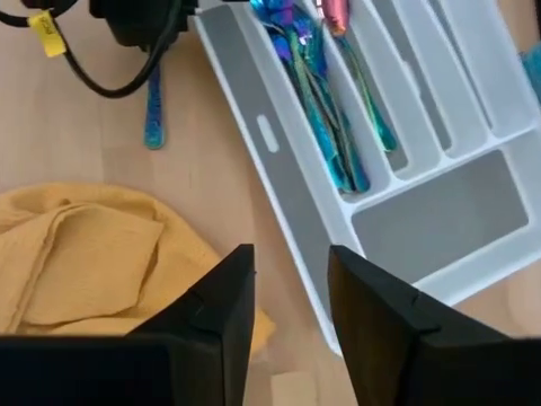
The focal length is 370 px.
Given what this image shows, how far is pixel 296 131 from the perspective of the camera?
1.192ft

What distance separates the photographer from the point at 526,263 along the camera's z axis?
370mm

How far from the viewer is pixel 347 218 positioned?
13.50 inches

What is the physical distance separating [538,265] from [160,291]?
0.430 m

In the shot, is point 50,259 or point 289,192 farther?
point 289,192

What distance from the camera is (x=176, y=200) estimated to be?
361 millimetres

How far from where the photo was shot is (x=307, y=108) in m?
0.376

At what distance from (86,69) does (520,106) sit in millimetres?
452

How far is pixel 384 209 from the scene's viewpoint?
398 mm

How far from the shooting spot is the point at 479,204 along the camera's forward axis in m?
0.419

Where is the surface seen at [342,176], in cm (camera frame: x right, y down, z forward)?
(7.3, -2.7, 37.5)

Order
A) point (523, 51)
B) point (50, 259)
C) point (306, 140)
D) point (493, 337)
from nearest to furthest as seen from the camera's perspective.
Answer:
point (493, 337)
point (50, 259)
point (306, 140)
point (523, 51)

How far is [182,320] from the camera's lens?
60 mm

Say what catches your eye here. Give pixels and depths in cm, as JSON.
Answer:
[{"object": "tray", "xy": [463, 214], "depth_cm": 41.4}]

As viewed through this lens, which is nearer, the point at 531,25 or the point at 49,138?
the point at 49,138

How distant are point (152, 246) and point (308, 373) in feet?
0.674

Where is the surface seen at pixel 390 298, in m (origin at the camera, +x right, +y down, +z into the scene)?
(0.023, 0.019, 0.071)

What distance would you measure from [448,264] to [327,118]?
209 mm
